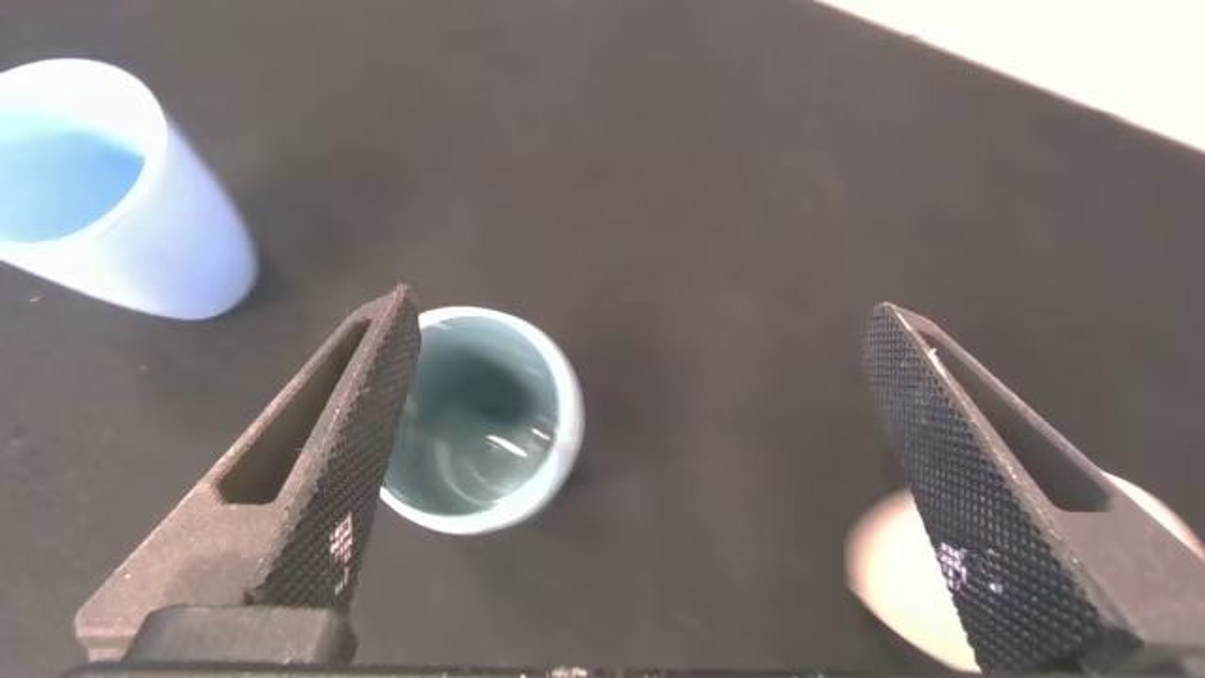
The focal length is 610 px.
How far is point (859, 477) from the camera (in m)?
0.298
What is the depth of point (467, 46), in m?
0.360
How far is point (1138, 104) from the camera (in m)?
0.376
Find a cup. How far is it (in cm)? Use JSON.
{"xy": [119, 215], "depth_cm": 20.6}
